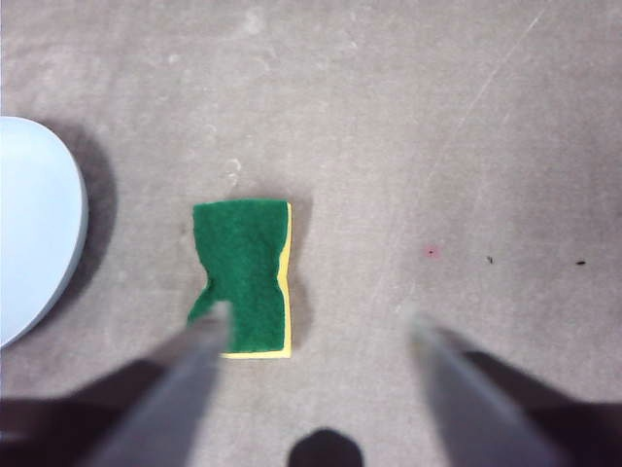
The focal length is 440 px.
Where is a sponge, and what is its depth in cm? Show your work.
Location: (243, 235)
Endpoints: (240, 199), (240, 357)
Apparent size = 357 - 199 = 158 px
True size ≈ 10.2 cm
Distance from the camera = focal length · true size / apparent size = 440 · 10.2 / 158 = 28.4 cm
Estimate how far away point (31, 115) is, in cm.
39.7
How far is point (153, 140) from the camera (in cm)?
36.5
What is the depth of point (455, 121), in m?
0.319
